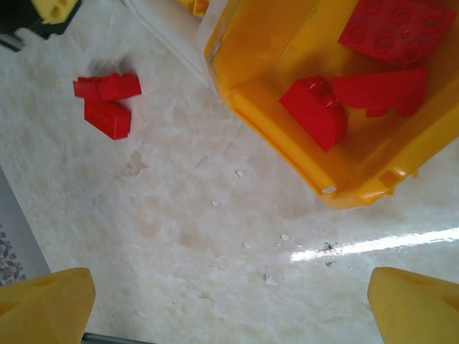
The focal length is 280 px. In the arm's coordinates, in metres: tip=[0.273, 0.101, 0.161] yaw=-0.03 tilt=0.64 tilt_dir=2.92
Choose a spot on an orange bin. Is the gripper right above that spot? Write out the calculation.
Orange bin: at (287, 136)
Where the gripper would land: (333, 184)
Offset right in the picture ≈ -0.033 m
Offset up in the picture ≈ 0.027 m
Picture right, in the arm's axes = (cos(yaw), sin(yaw)) = (cos(-0.03), sin(-0.03)) = (1.000, -0.030)
Picture up, in the arm's axes = (-sin(yaw), cos(yaw)) = (0.030, 1.000)
Move = offset right × picture right + offset up × picture up = -0.033 × (1.000, -0.030) + 0.027 × (0.030, 1.000) = (-0.032, 0.028) m
Goal = tip + move = (0.273, 0.101) + (-0.032, 0.028) = (0.241, 0.129) m
Length of the move = √((-0.032)² + 0.028²) = 0.043 m
Lined up (within 0.02 m)? 0.043 ≥ 0.02, so no
